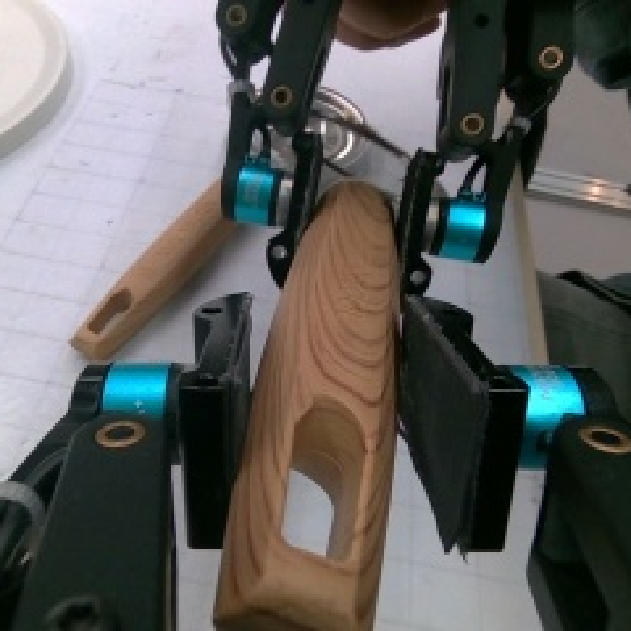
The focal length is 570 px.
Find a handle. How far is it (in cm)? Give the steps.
Location: (322, 403)
Edges: (253, 399), (393, 419)
Span in the image = sqrt((393 - 253)**2 + (419 - 399)**2) = 141 px
Actual span ~ 2.1 cm
Distance = focal length * actual span / span in the image = 570 * 2.1 / 141 = 8.5 cm
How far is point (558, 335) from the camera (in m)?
0.345
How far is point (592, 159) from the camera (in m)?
1.284
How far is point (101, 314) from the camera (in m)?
0.225
